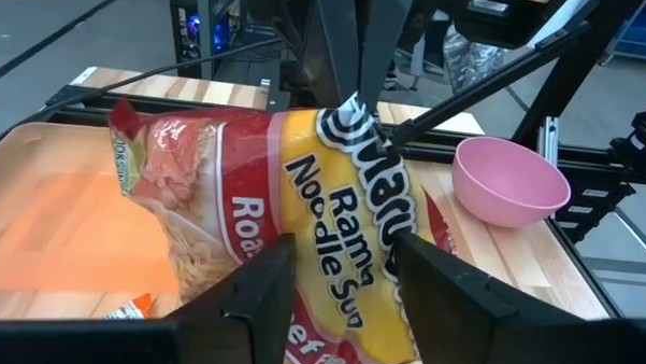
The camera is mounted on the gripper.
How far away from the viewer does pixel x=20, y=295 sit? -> 0.314 m
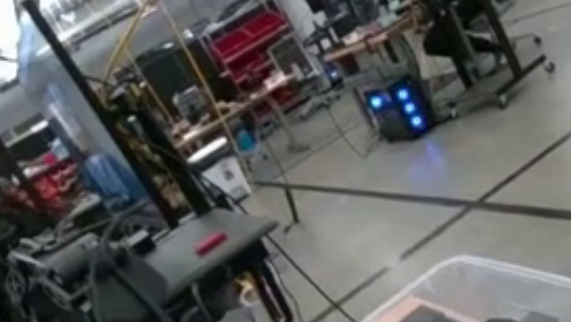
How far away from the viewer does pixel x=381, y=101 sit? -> 5.240 m
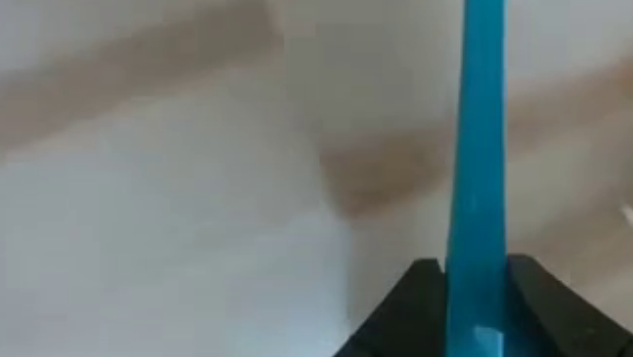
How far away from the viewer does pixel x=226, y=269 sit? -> 0.120 m
